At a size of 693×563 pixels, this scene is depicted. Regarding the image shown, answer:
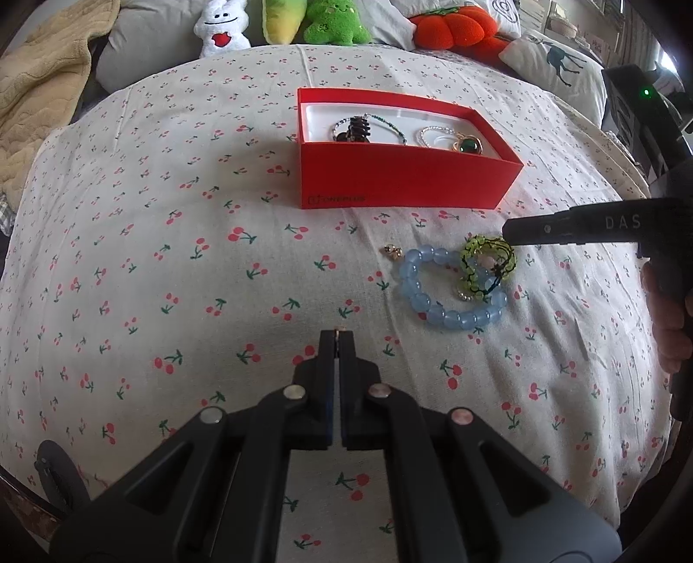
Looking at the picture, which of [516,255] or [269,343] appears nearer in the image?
[269,343]

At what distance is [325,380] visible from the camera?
0.268 ft

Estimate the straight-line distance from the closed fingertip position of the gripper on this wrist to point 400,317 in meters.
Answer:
0.04

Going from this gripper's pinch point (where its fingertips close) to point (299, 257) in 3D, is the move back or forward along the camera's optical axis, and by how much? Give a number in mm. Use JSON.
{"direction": "forward", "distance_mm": 28}

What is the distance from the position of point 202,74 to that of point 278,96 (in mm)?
147

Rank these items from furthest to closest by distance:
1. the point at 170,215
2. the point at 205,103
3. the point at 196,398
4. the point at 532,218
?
the point at 205,103 → the point at 170,215 → the point at 532,218 → the point at 196,398

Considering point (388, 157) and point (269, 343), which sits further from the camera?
point (388, 157)

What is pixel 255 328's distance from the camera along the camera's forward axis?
0.13 metres

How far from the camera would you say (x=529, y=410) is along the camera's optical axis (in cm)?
10.9

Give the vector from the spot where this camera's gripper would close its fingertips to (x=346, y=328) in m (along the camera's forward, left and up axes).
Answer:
(0.008, -0.006, 0.005)

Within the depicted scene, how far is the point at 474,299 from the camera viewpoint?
0.16m

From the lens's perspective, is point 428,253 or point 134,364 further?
point 428,253

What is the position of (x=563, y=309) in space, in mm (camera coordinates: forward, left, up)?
(149, -177, -28)

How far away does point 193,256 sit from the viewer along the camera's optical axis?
15.2 cm

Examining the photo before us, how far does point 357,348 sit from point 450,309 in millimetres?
64

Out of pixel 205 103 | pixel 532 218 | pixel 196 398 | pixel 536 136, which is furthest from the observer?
pixel 536 136

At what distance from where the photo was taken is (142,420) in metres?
0.10

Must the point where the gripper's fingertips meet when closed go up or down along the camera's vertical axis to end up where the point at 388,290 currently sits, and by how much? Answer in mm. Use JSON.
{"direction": "up", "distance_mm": 24}

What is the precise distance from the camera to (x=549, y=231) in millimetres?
117

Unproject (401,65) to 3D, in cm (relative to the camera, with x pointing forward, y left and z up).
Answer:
(33.4, -11.0, 34.4)

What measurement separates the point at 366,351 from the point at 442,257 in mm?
85

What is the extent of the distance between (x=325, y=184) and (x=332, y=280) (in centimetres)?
6.4

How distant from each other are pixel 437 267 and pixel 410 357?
6.6 cm

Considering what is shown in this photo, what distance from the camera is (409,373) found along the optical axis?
0.417 feet

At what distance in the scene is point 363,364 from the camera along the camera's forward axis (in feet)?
0.31

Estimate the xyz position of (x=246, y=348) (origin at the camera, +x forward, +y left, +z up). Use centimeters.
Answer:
(12.8, 4.6, -3.9)
